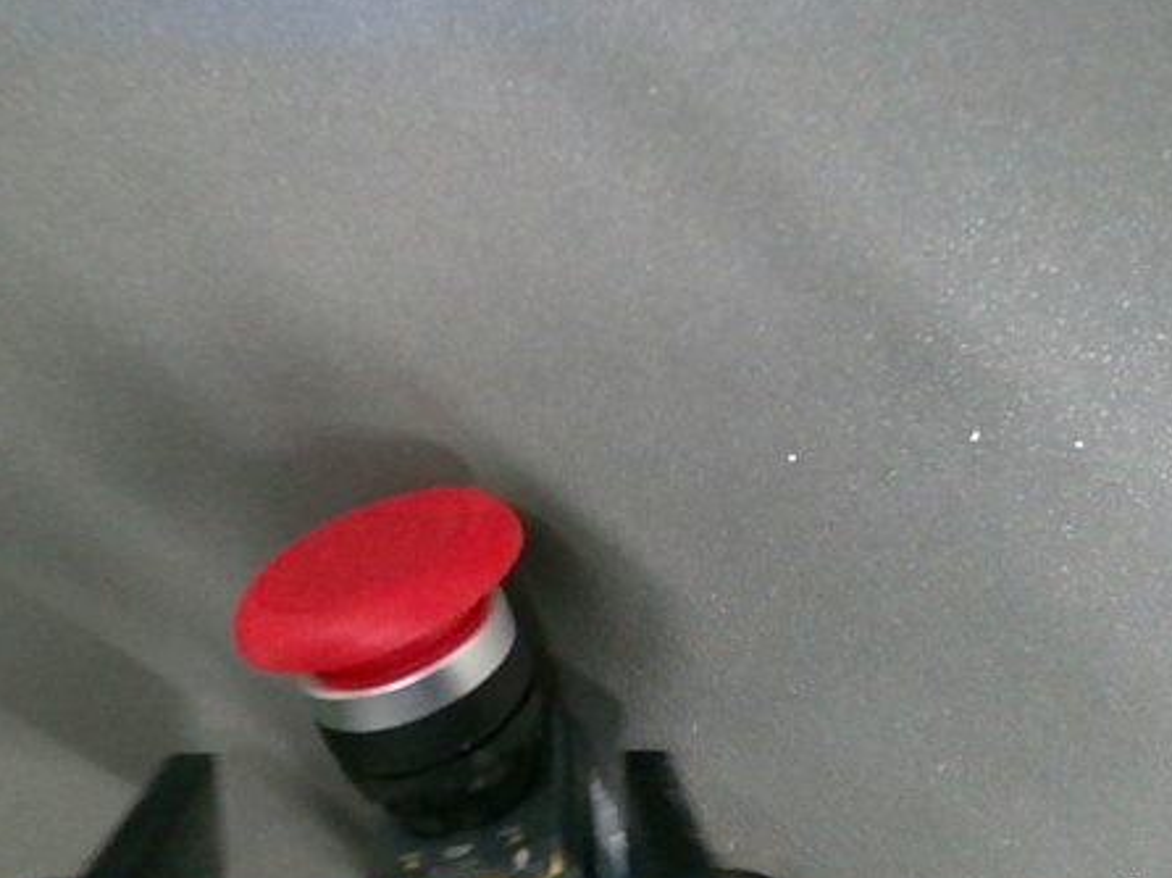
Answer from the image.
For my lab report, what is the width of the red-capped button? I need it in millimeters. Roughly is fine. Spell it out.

Thirty-seven millimetres.

